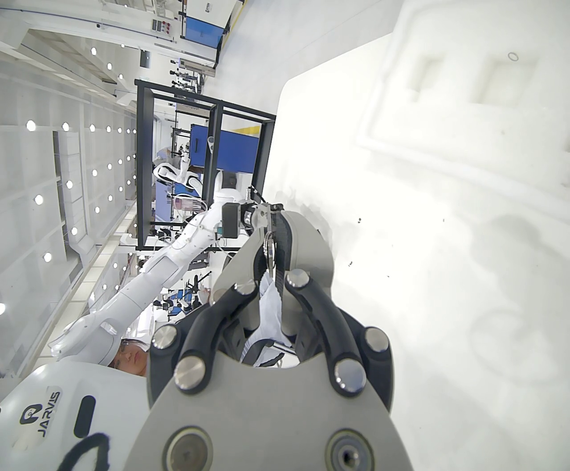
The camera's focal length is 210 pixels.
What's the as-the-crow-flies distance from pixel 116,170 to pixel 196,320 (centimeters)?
731.7 centimeters.
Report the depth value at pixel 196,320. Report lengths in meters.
0.071 meters.
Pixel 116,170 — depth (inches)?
223.6 inches.
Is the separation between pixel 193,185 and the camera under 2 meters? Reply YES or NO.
NO.
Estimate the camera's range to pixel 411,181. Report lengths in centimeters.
29.8 centimeters.
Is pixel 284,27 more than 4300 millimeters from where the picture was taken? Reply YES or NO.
NO.
